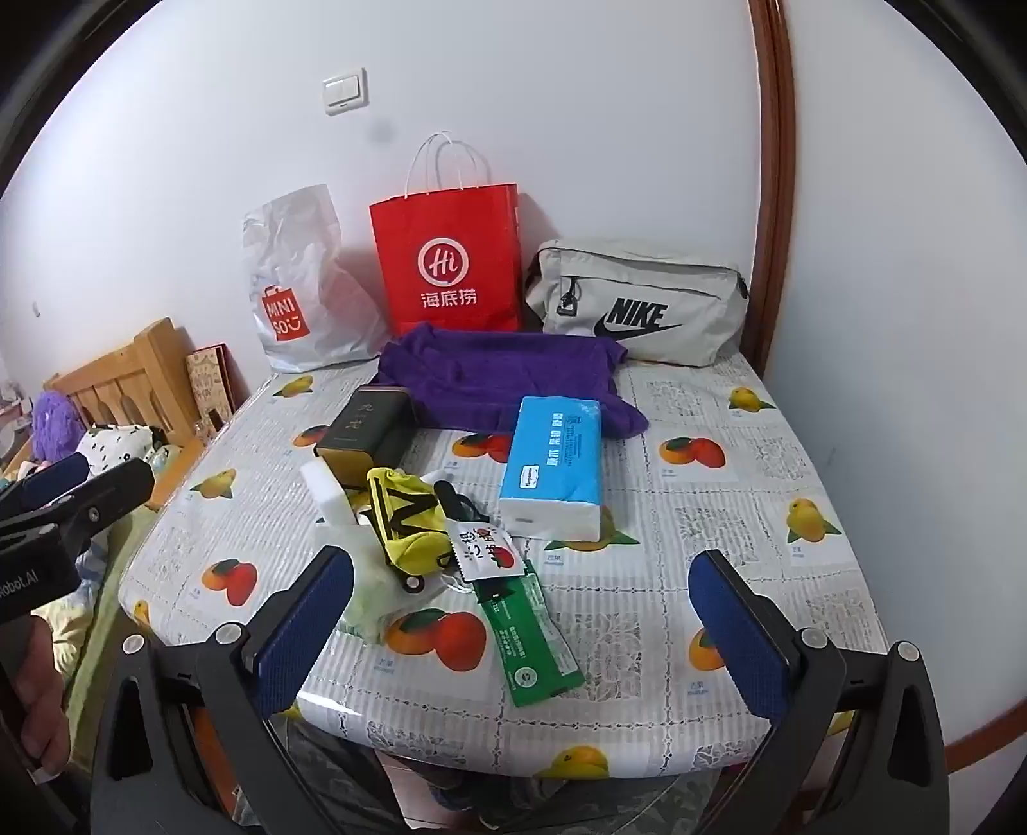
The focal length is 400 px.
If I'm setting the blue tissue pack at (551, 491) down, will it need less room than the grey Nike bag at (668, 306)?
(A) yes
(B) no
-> (A)
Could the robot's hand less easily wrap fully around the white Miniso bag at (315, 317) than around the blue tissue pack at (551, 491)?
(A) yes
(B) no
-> (A)
